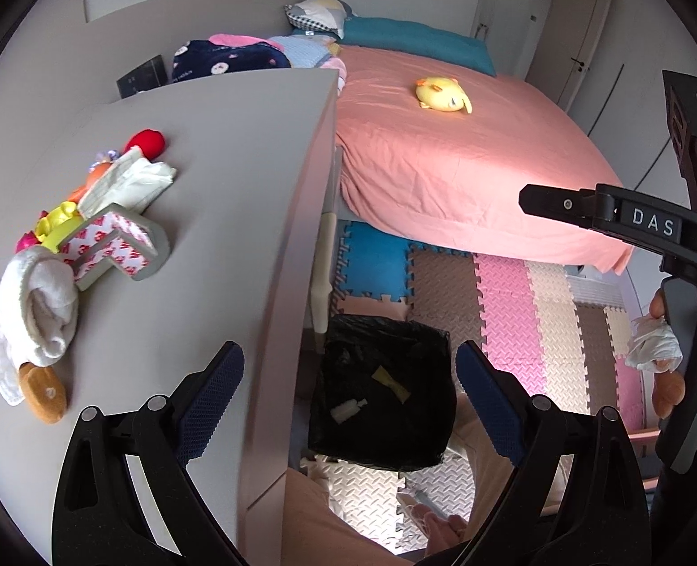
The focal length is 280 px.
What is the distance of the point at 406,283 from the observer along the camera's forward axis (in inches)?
40.19

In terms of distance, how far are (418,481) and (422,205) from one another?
35.08 inches

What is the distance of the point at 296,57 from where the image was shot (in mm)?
666

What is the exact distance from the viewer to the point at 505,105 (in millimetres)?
995

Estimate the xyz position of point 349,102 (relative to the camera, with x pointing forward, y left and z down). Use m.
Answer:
(0.794, -0.002, -0.610)

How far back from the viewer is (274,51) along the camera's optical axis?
1.489 feet

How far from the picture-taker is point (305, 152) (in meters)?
0.205

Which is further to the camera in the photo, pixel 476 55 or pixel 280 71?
pixel 476 55

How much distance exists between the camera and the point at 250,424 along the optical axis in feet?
0.370

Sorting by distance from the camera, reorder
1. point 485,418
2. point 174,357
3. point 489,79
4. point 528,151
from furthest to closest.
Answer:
point 489,79
point 528,151
point 174,357
point 485,418

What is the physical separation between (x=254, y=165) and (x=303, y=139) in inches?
2.02

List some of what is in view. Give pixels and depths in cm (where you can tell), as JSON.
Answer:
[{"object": "grey desk", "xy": [224, 179], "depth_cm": 18.4}, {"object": "yellow packet", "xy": [390, 382], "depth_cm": 79.5}, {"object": "black bag", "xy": [422, 348], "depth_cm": 77.7}, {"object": "pink bed", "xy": [462, 161], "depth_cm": 72.7}, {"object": "pale wrapper", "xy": [348, 409], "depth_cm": 74.8}, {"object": "red-patterned box", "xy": [112, 248]}]

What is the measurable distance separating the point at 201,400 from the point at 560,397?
47.79 inches

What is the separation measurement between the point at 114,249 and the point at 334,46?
1.617 meters

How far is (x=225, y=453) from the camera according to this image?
10.0 centimetres

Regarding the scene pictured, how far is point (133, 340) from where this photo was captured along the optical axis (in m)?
0.119

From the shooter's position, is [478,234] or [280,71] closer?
[280,71]

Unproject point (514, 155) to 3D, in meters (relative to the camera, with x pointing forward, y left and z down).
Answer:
(0.743, -0.564, -0.429)
